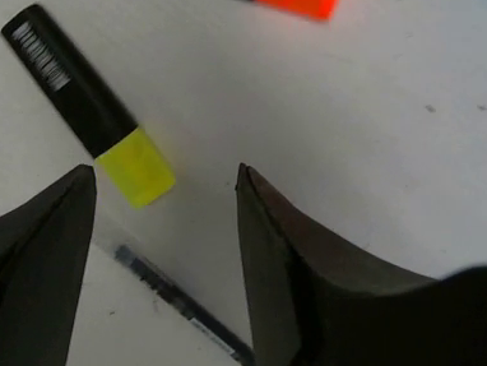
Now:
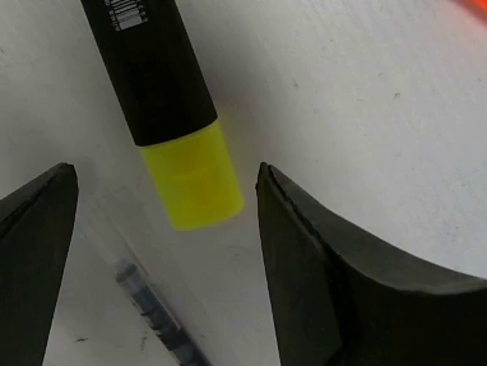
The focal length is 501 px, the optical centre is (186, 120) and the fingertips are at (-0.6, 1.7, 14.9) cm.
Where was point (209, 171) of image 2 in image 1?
[143, 161]
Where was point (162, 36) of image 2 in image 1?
[83, 86]
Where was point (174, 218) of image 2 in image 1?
[131, 200]
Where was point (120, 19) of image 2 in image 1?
[54, 84]
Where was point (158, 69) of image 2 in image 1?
[87, 106]
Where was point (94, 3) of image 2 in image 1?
[39, 79]
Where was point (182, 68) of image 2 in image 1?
[102, 101]
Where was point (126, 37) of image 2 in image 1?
[62, 93]
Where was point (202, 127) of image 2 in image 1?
[127, 134]
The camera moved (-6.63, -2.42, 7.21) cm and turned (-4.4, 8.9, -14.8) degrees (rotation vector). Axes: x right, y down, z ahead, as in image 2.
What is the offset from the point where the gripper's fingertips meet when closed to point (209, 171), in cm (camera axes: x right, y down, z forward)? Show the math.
In image 1: (143, 161)
Lens distortion: small
Corrected for the turn = (143, 161) rotated by (4.4, -8.9, 14.8) degrees = (60, 101)
Parallax in x = 60 - 209 = -149 px
Pixels from centre = 60 - 186 = -126 px
Depth = (focal length * move right - pixels from centre * move ahead) / parallax = (501 * (-6.63) - (-126) * 7.21) / (-149) = (-3321.63 - (-908.46)) / (-149) = -2413.17 / (-149) = 16.2 cm
Right of the camera = (x - centre x) * depth / focal length = (209 - 186) * 16.2 / 501 = 0.7 cm
Down from the camera = (y - centre y) * depth / focal length = (171 - 120) * 16.2 / 501 = 1.6 cm
Offset = (right, down, depth) - fingertips = (0.7, 1.6, 16.2) - (-0.6, 1.7, 14.9) = (1.3, -0.1, 1.3) cm
Between the fingers? maybe
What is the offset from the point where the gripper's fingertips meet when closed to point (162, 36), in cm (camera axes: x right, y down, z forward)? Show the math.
In image 1: (83, 86)
Lens distortion: small
Corrected for the turn = (83, 86) rotated by (4.4, -8.9, 14.8) degrees = (16, 8)
Parallax in x = 16 - 162 = -146 px
Pixels from centre = 16 - 186 = -170 px
Depth = (focal length * move right - pixels from centre * move ahead) / parallax = (501 * (-6.63) - (-170) * 7.21) / (-146) = (-3321.63 - (-1225.7)) / (-146) = -2095.93 / (-146) = 14.4 cm
Right of the camera = (x - centre x) * depth / focal length = (162 - 186) * 14.4 / 501 = -0.7 cm
Down from the camera = (y - centre y) * depth / focal length = (36 - 120) * 14.4 / 501 = -2.4 cm
Offset = (right, down, depth) - fingertips = (-0.7, -2.4, 14.4) - (-0.6, 1.7, 14.9) = (-0.1, -4.1, -0.5) cm
Between the fingers? no
